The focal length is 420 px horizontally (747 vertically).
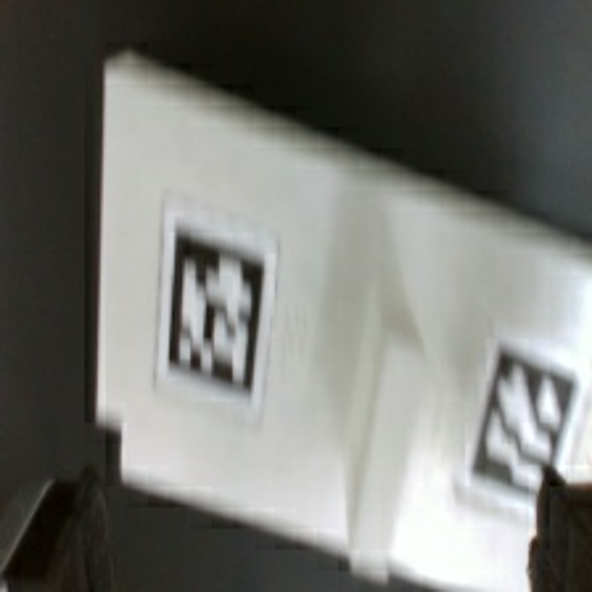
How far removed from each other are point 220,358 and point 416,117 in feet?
0.180

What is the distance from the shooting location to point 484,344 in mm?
95

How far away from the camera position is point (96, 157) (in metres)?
0.099

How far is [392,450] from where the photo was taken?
0.081 m

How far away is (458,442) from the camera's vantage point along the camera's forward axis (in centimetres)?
10.0

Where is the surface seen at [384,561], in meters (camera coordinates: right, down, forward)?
(0.017, 0.031, 0.086)

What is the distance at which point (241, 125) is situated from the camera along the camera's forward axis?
86 mm

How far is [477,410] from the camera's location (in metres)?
0.098

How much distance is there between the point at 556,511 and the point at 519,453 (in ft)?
0.092

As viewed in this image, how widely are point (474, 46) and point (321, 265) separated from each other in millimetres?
44

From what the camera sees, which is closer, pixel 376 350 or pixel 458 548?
pixel 376 350

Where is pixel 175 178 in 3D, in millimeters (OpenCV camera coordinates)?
(-26, -13, 88)

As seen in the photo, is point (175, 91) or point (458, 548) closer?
point (175, 91)

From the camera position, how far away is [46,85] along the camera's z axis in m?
0.096

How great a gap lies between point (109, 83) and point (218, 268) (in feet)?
0.098

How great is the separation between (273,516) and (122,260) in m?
0.050

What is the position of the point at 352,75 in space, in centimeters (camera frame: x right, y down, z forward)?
(1.2, -2.8, 9.5)

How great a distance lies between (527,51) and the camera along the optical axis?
3.68 inches

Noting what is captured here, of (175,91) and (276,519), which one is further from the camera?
(276,519)

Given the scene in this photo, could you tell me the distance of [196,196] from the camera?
89mm

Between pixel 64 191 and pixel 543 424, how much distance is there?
0.388 feet
